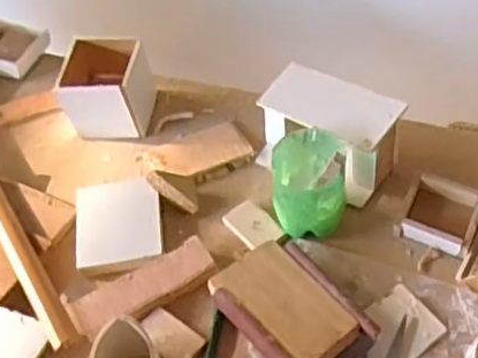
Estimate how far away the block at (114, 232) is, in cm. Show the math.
Opposite edges: (120, 180), (120, 271)
Physical size ≈ 7.3 cm
Apparent size = 271 - 180 = 91 px
Focal length ≈ 690 px
Depth = focal length × physical size / apparent size = 690 × 7.3 / 91 = 55.4 cm
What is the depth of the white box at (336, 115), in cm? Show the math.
Opposite edges: (256, 102), (394, 152)
Physical size ≈ 12.4 cm
Apparent size = √((394 - 256)² + (152 - 102)²) = 147 px
Depth = focal length × physical size / apparent size = 690 × 12.4 / 147 = 58.2 cm
